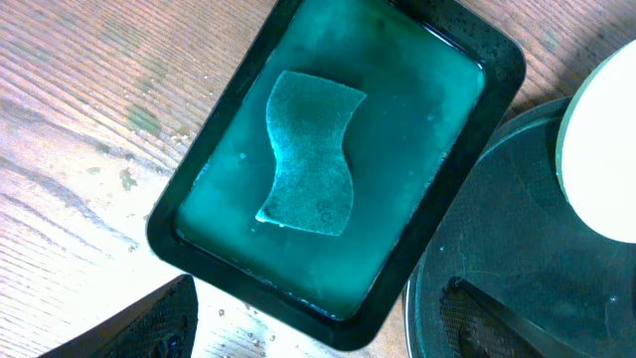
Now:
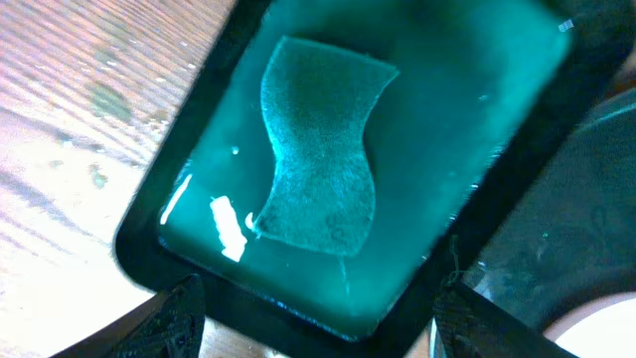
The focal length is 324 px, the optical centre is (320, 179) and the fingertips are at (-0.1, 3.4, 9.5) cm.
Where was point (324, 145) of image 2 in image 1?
[314, 147]
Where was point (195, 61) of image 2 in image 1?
[214, 89]
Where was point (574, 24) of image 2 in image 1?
[486, 65]
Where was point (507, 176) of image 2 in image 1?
[452, 173]
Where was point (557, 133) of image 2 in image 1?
[483, 139]
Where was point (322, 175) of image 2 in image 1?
[313, 169]
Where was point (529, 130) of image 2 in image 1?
[463, 139]
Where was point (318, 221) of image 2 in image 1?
[310, 206]
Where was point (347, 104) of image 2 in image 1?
[330, 118]
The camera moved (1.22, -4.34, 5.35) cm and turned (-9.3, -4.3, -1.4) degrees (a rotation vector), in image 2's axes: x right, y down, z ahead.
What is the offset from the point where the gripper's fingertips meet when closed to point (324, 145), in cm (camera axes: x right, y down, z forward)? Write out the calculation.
Same point in image 1: (314, 147)
Lens distortion: small
With the camera's turn undone = (314, 147) rotated by (9.3, 4.3, 1.4) degrees = (340, 93)
Disparity in y = 93 - 145 = -52 px
Pixels from centre = 93 - 179 = -86 px
Depth = (focal length · move down - pixels from centre · move ahead) / disparity = (324 · (-4.34) - (-86) · 5.35) / (-52) = (-1406.16 - (-460.1)) / (-52) = -946.06 / (-52) = 18.2 cm
Right of the camera = (x - centre x) · depth / focal length = (324 - 320) · 18.2 / 324 = 0.2 cm
Down from the camera = (y - centre y) · depth / focal length = (145 - 179) · 18.2 / 324 = -1.9 cm
From the fingertips = (right, down, depth) - fingertips = (0.2, -1.9, 18.2) - (-0.1, 3.4, 9.5) = (0.3, -5.3, 8.7) cm
Between the fingers? no
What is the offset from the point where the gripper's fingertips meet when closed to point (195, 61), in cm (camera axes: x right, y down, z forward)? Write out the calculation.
Same point in image 1: (214, 89)
Lens distortion: small
With the camera's turn undone = (214, 89) rotated by (9.3, 4.3, 1.4) degrees = (238, 29)
Disparity in x = 238 - 195 = 43 px
Pixels from centre = 238 - 320 = -82 px
Depth = (focal length · move right - pixels from centre · move ahead) / disparity = (324 · 1.22 - (-82) · 5.35) / 43 = (395.28 - (-438.7)) / 43 = 833.98 / 43 = 19.4 cm
Right of the camera = (x - centre x) · depth / focal length = (195 - 320) · 19.4 / 324 = -7.5 cm
Down from the camera = (y - centre y) · depth / focal length = (61 - 179) · 19.4 / 324 = -7.1 cm
From the fingertips = (right, down, depth) - fingertips = (-7.5, -7.1, 19.4) - (-0.1, 3.4, 9.5) = (-7.4, -10.5, 9.9) cm
Between the fingers? no
